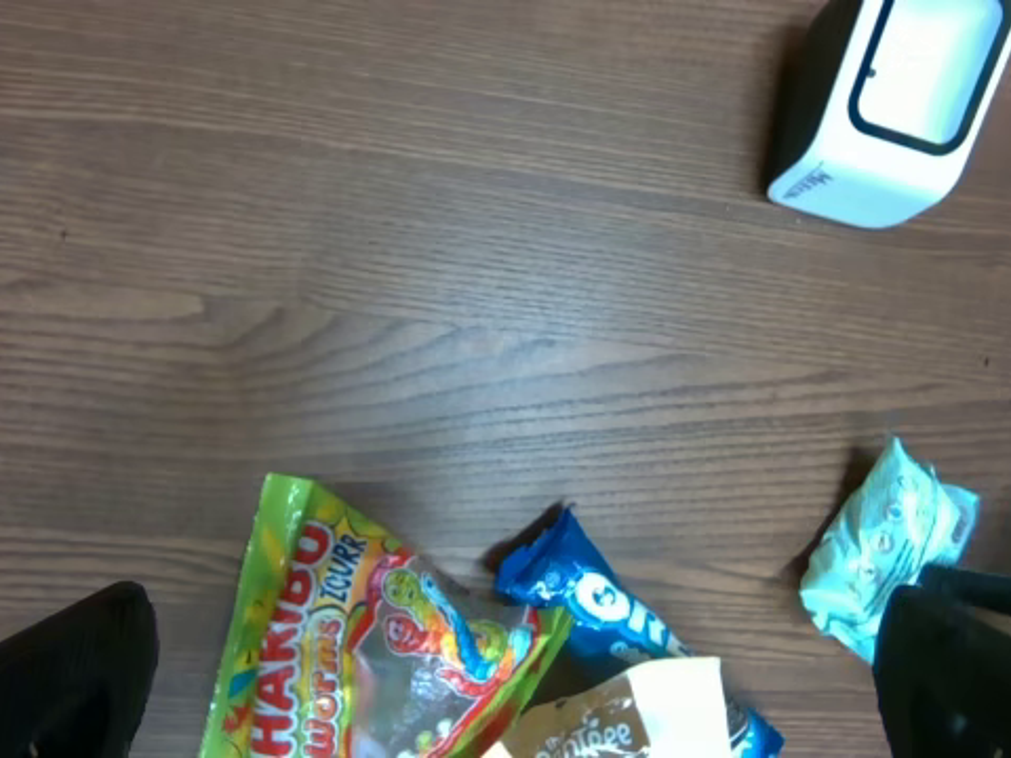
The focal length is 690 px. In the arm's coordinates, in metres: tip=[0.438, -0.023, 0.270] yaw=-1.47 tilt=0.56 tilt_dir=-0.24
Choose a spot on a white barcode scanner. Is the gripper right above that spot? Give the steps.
White barcode scanner: at (889, 87)
Where the gripper would land: (396, 475)
Error right in the picture ≈ 0.244 m
Error up in the picture ≈ 0.205 m
Picture right, in the arm's axes = (cos(yaw), sin(yaw)) = (cos(-1.47), sin(-1.47)) = (0.101, -0.995)
Picture up, in the arm's axes = (-sin(yaw), cos(yaw)) = (0.995, 0.101)
Move = error right × picture right + error up × picture up = 0.244 × (0.101, -0.995) + 0.205 × (0.995, 0.101) = (0.229, -0.222) m
Goal = tip + move = (0.438, -0.023) + (0.229, -0.222) = (0.667, -0.245) m
Distance to move = √(0.229² + (-0.222)²) = 0.319 m
Lined up (within 0.02 m)? 0.319 ≥ 0.02, so no
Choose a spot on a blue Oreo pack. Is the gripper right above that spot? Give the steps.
Blue Oreo pack: at (557, 571)
Where the gripper would land: (396, 475)
Error right in the picture ≈ 0.080 m
Error up in the picture ≈ -0.046 m
Picture right, in the arm's axes = (cos(yaw), sin(yaw)) = (cos(-1.47), sin(-1.47)) = (0.101, -0.995)
Picture up, in the arm's axes = (-sin(yaw), cos(yaw)) = (0.995, 0.101)
Move = error right × picture right + error up × picture up = 0.080 × (0.101, -0.995) + (-0.046) × (0.995, 0.101) = (-0.038, -0.084) m
Goal = tip + move = (0.438, -0.023) + (-0.038, -0.084) = (0.400, -0.107) m
Distance to move = √((-0.038)² + (-0.084)²) = 0.092 m
Lined up (within 0.02 m)? 0.092 ≥ 0.02, so no
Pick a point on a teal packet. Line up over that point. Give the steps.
Teal packet: at (904, 525)
Where the gripper would land: (396, 475)
Error right in the picture ≈ 0.283 m
Error up in the picture ≈ -0.026 m
Picture right, in the arm's axes = (cos(yaw), sin(yaw)) = (cos(-1.47), sin(-1.47)) = (0.101, -0.995)
Picture up, in the arm's axes = (-sin(yaw), cos(yaw)) = (0.995, 0.101)
Move = error right × picture right + error up × picture up = 0.283 × (0.101, -0.995) + (-0.026) × (0.995, 0.101) = (0.003, -0.284) m
Goal = tip + move = (0.438, -0.023) + (0.003, -0.284) = (0.441, -0.307) m
Distance to move = √(0.003² + (-0.284)²) = 0.284 m
Lined up already (within 0.02 m)? 0.284 ≥ 0.02, so no
